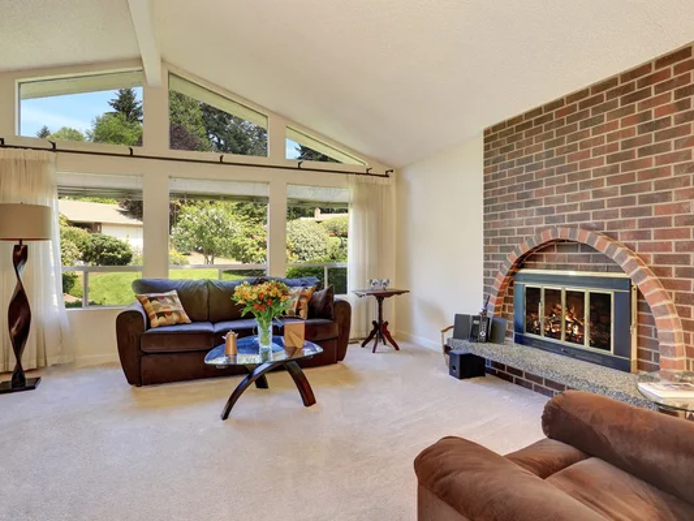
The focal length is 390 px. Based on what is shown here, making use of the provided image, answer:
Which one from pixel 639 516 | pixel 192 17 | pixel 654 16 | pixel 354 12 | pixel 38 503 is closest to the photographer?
pixel 639 516

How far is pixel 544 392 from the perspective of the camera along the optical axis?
122 inches

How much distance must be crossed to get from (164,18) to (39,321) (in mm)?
3097

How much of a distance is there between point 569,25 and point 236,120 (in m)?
3.61

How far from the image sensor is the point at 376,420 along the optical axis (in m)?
2.61

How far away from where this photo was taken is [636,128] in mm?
2558

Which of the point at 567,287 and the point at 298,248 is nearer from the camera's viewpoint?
the point at 567,287

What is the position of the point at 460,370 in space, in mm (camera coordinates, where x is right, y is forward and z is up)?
(1003, 3460, -974)

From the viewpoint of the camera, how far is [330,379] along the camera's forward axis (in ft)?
11.3

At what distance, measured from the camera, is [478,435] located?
2.40m

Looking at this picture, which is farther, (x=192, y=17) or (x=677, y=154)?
(x=192, y=17)

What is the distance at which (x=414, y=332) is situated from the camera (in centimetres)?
493

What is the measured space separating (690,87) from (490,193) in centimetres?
166

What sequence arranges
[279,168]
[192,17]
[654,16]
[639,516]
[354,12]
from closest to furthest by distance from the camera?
[639,516]
[654,16]
[354,12]
[192,17]
[279,168]

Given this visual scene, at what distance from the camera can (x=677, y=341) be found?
7.51ft

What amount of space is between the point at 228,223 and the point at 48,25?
2.34 m

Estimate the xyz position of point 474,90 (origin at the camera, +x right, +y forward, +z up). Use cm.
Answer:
(104, 319, 139)

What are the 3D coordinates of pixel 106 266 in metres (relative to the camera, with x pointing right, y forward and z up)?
(-2.59, 4.18, -0.06)

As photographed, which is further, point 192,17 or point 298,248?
point 298,248

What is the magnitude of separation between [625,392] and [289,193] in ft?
12.8

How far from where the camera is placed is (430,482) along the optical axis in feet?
3.51

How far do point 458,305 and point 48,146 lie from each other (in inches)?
179

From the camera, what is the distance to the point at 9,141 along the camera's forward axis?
3798mm
